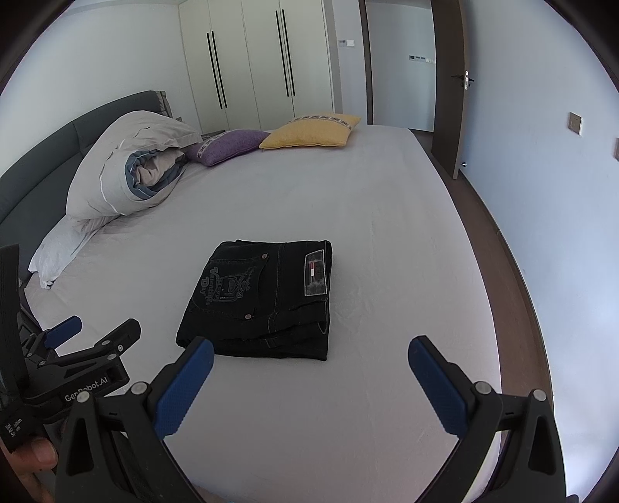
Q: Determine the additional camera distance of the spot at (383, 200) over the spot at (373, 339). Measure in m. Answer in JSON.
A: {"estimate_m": 0.239}
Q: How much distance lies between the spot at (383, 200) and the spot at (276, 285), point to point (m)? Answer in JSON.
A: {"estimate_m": 0.356}
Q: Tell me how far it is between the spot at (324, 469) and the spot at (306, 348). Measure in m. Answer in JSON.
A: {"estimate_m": 0.167}
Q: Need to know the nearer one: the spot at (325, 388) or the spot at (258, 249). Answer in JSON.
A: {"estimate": "spot at (325, 388)"}
